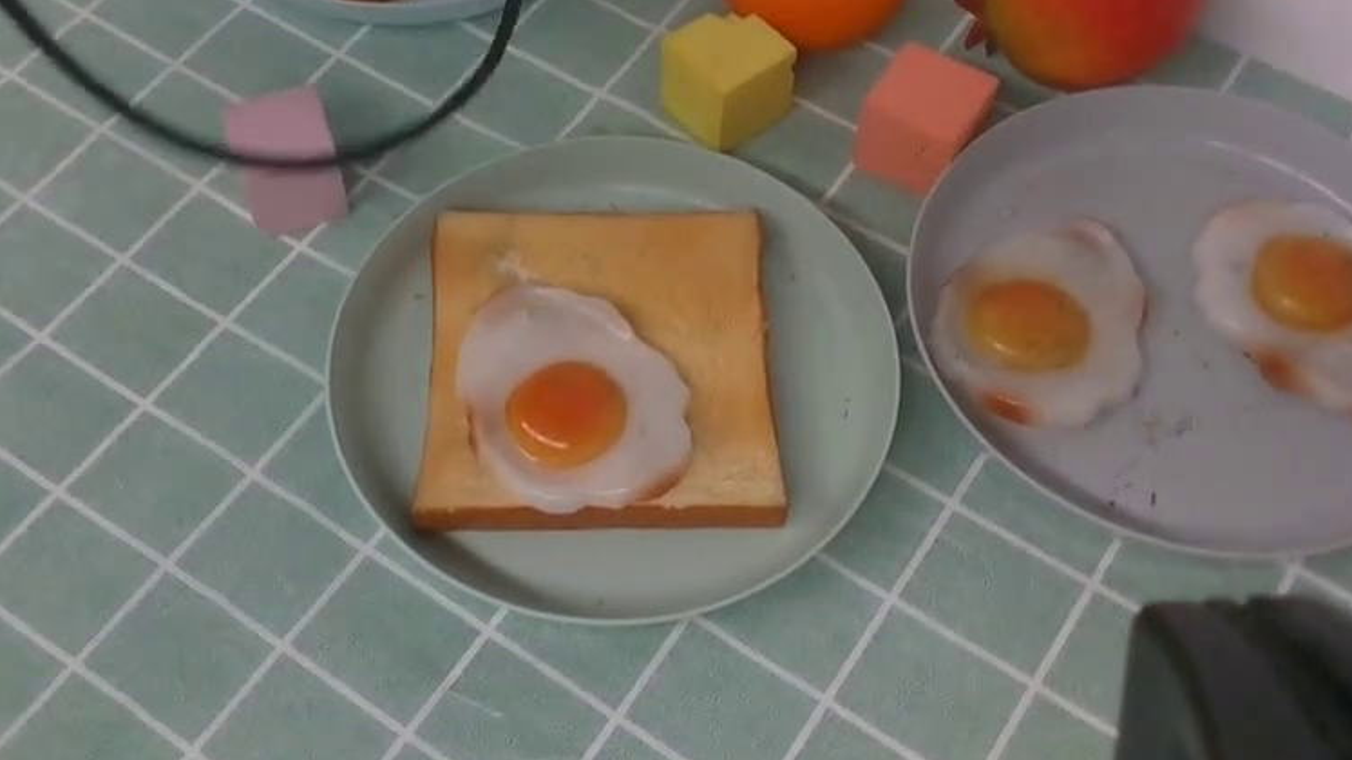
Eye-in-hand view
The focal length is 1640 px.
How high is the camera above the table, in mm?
469
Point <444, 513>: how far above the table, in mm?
16
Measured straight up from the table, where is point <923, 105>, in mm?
35
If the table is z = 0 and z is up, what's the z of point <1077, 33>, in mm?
48
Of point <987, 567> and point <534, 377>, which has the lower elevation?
point <987, 567>
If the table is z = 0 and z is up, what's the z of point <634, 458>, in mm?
21
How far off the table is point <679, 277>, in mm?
19
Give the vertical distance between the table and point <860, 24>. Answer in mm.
21
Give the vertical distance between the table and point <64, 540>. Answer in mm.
0
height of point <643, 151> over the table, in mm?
18
